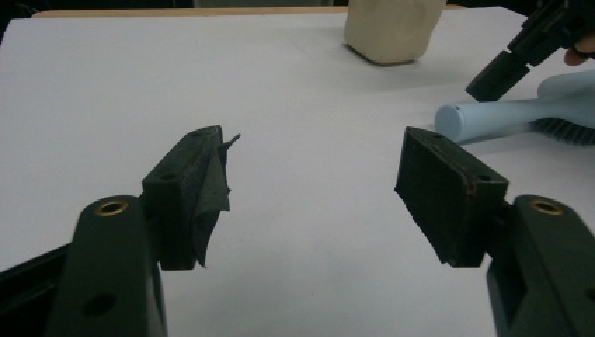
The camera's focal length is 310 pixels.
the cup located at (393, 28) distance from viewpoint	12.2 in
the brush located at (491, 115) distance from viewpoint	9.3 in
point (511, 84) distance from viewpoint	9.4 in
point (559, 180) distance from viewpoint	9.0 in
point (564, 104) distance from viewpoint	10.1 in
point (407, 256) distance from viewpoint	6.4 in
